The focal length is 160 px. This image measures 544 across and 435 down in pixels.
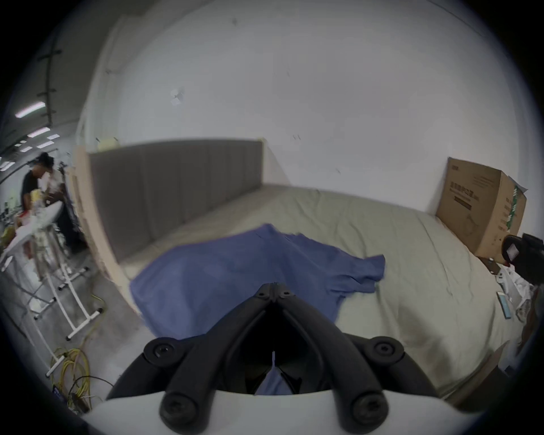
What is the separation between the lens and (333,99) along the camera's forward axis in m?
0.90

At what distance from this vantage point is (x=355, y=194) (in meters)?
1.11

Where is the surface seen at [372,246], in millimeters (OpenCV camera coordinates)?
(357, 101, 497)

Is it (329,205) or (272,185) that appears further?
(272,185)

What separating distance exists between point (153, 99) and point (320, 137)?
221.0 centimetres

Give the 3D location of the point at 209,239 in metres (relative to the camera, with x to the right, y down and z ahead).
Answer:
(-0.212, 0.071, 0.516)

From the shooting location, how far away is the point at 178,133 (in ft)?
4.76

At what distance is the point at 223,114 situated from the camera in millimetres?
1212

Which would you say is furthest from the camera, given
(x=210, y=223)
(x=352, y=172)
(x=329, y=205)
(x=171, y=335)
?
(x=352, y=172)

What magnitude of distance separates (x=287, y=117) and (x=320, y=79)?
409mm

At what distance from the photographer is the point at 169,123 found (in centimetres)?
143.9

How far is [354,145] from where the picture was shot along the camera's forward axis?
981 mm

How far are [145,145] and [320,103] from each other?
1.11m

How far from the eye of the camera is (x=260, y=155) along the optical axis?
1.15 metres

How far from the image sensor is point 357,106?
2.792 ft

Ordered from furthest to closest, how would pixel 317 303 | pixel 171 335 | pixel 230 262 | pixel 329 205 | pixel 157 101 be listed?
pixel 157 101 → pixel 329 205 → pixel 230 262 → pixel 317 303 → pixel 171 335

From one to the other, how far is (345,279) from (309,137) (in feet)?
3.43

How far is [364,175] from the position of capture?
103.3 centimetres

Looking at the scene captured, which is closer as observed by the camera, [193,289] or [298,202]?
[193,289]

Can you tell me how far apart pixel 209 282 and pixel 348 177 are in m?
1.13

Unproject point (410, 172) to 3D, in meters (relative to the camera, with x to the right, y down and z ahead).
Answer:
(1.028, -0.337, 0.877)

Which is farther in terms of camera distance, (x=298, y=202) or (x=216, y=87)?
(x=216, y=87)

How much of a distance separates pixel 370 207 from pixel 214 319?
0.99m
